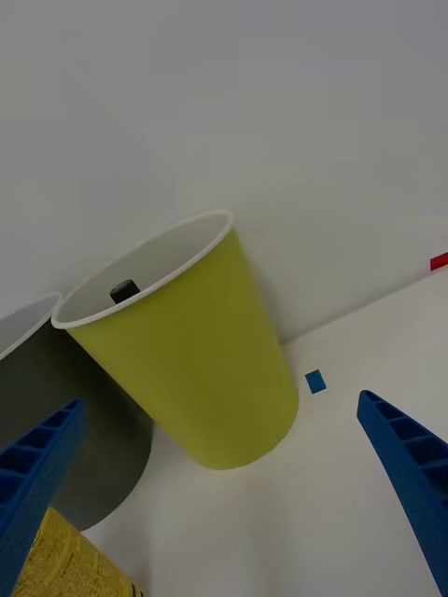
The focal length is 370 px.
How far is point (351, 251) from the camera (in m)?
0.500
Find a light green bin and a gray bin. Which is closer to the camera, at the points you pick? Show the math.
Light green bin: at (195, 372), depth ≈ 32.9 cm
Gray bin: at (101, 446), depth ≈ 40.4 cm
Depths: 32.9 < 40.4
Closer: light green bin
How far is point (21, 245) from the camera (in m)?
0.448
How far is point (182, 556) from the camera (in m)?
0.339
